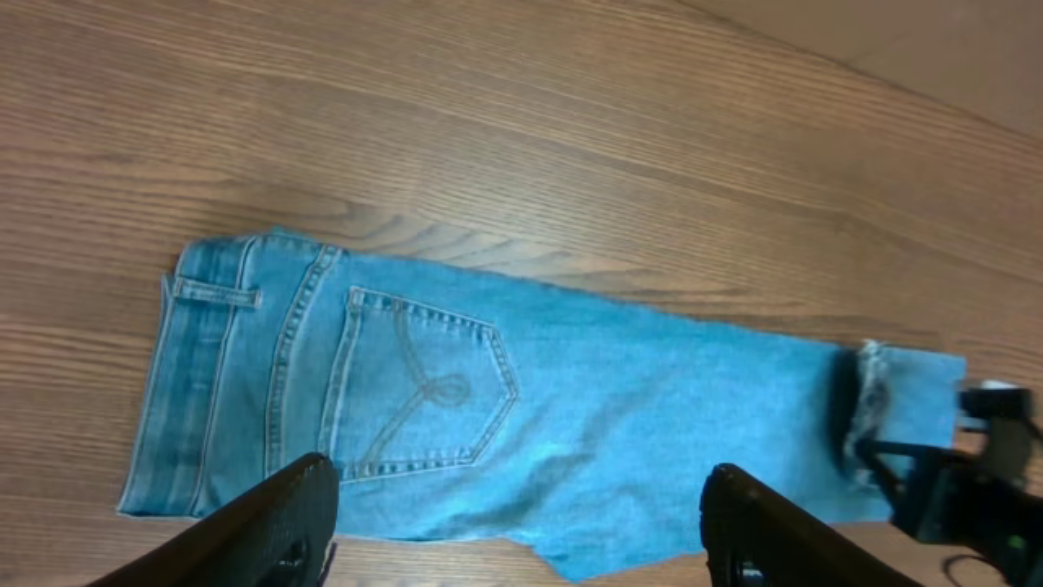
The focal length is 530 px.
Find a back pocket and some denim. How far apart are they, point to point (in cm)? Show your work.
Back pocket: at (421, 383), depth ≈ 42.0 cm
Denim: at (527, 410), depth ≈ 44.5 cm
Offset in the image plane ≈ 8.8 cm
Depth offset = 44.5 - 42.0 = 2.5 cm
Total distance = sqrt(offset in the image plane^2 + depth offset^2) = sqrt(8.8^2 + 2.5^2) = 9.1 cm
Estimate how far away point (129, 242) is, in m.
0.365
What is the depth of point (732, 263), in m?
0.510
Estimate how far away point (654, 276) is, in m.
0.485
